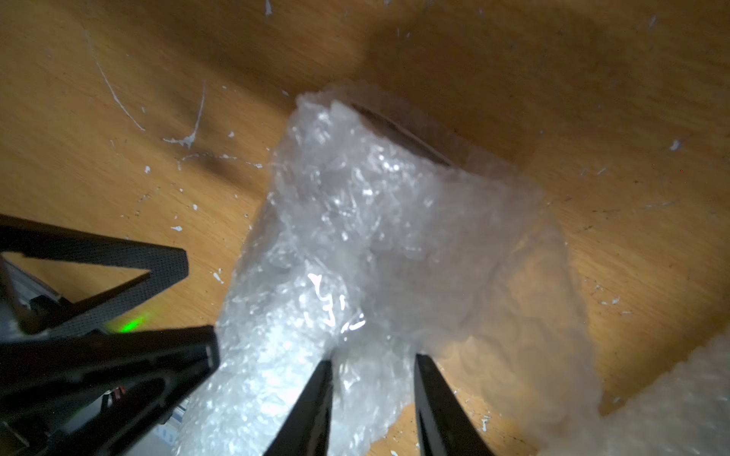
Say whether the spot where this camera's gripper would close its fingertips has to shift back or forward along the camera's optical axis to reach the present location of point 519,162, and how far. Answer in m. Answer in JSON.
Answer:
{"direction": "forward", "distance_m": 0.029}

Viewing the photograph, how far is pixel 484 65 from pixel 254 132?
0.13 meters

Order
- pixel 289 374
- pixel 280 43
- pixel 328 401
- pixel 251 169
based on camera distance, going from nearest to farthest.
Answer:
pixel 328 401 < pixel 289 374 < pixel 280 43 < pixel 251 169

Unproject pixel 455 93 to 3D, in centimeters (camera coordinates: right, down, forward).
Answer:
(4.2, -5.9, 12.2)

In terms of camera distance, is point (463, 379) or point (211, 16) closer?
point (211, 16)

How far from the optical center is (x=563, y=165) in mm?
119

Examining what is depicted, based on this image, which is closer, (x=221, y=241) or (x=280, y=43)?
(x=280, y=43)

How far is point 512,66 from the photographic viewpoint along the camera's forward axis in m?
0.11

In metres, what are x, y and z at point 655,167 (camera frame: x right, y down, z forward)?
(0.125, -0.024, 0.110)

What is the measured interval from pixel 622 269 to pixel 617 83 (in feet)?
0.27

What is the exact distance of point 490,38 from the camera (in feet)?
0.36

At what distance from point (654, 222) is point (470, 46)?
0.11m

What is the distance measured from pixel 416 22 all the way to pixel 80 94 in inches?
9.51

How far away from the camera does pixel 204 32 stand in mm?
146

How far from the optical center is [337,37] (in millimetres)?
128

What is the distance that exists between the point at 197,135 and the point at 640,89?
9.20 inches

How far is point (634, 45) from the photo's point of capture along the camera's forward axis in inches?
3.93

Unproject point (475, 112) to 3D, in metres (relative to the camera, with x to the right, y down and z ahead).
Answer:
(0.052, -0.051, 0.122)

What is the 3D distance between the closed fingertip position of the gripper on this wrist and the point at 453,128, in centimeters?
10.9

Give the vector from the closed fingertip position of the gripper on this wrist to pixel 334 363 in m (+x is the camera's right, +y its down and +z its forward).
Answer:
(-0.014, -0.001, 0.004)

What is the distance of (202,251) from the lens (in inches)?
8.05

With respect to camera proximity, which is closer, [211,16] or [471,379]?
[211,16]

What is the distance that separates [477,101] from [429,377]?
0.366 ft

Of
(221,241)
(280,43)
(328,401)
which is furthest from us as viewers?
(221,241)

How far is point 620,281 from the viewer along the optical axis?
0.423 feet

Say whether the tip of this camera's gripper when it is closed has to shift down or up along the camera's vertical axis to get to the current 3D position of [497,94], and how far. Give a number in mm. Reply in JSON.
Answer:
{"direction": "up", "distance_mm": 107}

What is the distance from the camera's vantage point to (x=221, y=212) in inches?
7.30
